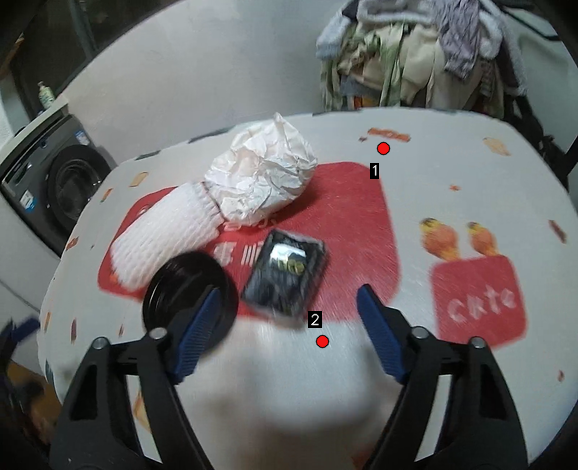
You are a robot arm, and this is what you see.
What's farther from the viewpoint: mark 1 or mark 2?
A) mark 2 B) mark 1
B) mark 1

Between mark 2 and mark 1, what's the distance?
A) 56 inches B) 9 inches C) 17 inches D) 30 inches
B) 9 inches

